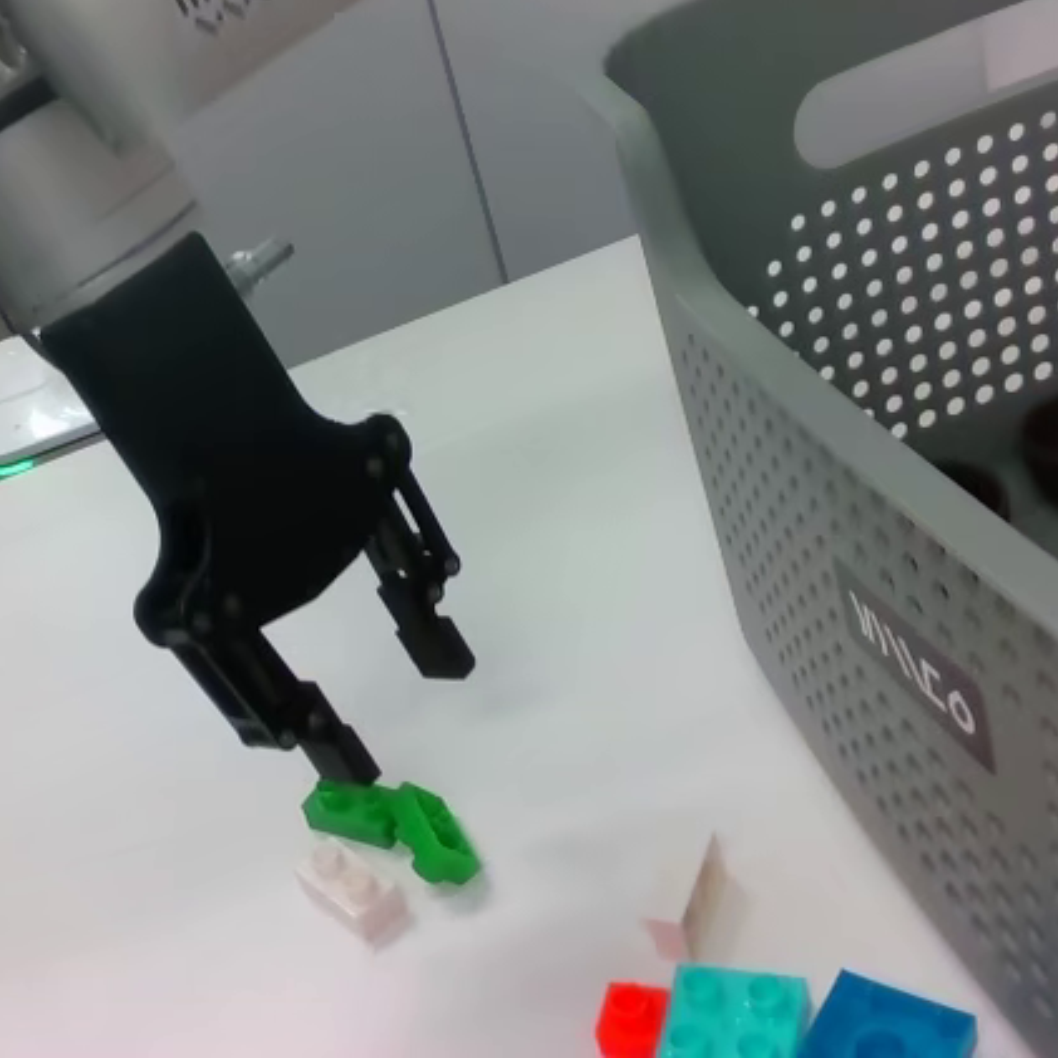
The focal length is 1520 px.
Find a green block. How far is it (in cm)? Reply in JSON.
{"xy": [408, 828], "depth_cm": 43.9}
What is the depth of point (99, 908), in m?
0.471
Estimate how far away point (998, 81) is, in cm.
75.4
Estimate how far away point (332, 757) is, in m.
0.397
